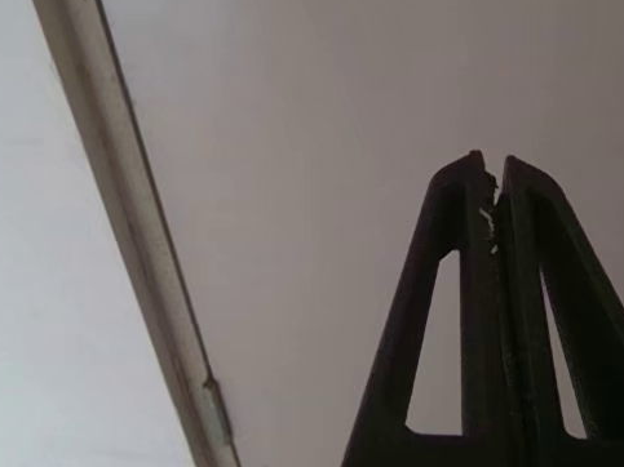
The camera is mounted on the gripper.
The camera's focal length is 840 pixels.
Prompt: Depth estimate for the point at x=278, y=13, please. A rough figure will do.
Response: The point at x=278, y=13 has a depth from the camera of 23 inches.

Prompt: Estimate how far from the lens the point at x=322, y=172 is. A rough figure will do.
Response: Measured from the camera, the point at x=322, y=172 is 27 inches away.

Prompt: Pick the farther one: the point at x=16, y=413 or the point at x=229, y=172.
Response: Between the point at x=16, y=413 and the point at x=229, y=172, the greater distance from the camera belongs to the point at x=16, y=413.

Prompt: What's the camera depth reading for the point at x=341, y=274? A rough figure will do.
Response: The depth of the point at x=341, y=274 is 29 inches.

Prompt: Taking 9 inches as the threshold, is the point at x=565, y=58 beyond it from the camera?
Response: Yes

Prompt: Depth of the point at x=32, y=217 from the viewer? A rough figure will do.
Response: The camera depth at the point at x=32, y=217 is 27 inches.

